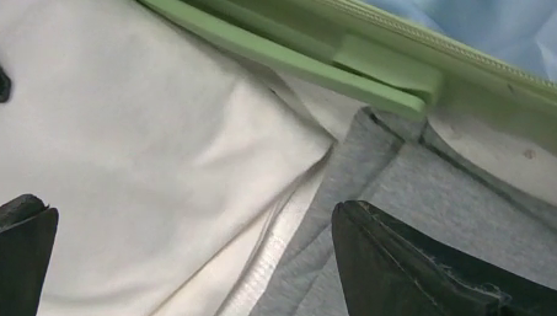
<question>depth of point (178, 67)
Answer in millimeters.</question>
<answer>294 millimeters</answer>
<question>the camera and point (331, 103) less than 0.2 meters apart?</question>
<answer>Nope</answer>
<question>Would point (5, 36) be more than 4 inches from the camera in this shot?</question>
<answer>Yep</answer>
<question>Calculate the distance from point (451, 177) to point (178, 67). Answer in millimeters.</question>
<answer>154 millimeters</answer>
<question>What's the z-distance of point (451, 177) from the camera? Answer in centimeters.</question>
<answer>28.0 centimeters</answer>
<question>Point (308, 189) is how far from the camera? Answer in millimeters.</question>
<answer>318 millimeters</answer>
